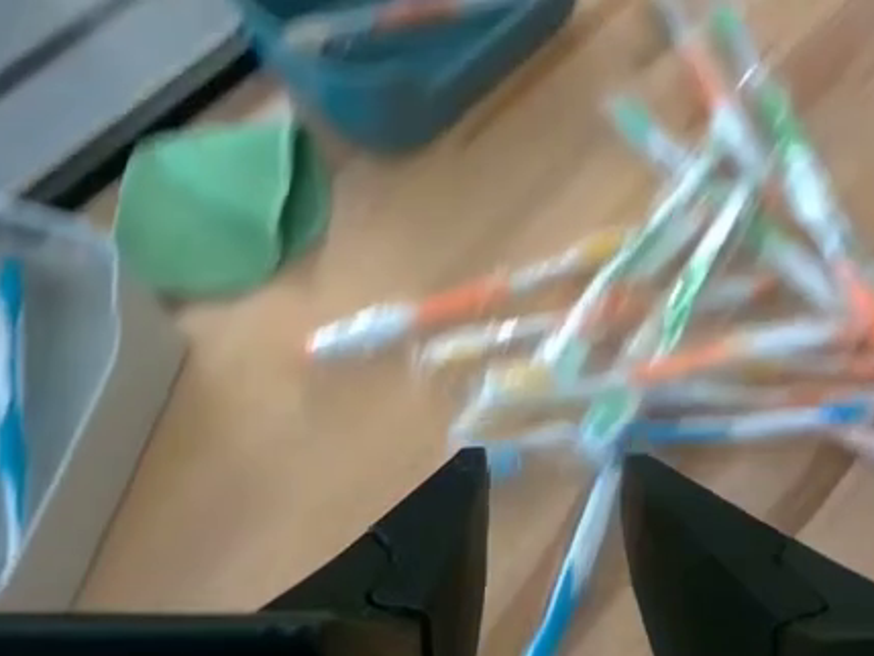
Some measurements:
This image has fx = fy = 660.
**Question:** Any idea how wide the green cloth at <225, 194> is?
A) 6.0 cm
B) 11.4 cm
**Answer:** B) 11.4 cm

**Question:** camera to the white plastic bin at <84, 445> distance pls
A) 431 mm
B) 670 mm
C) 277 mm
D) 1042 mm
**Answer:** C) 277 mm

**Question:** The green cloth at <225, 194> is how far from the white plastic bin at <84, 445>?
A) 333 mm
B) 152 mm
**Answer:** B) 152 mm

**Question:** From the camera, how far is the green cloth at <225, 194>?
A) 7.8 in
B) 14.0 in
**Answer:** B) 14.0 in

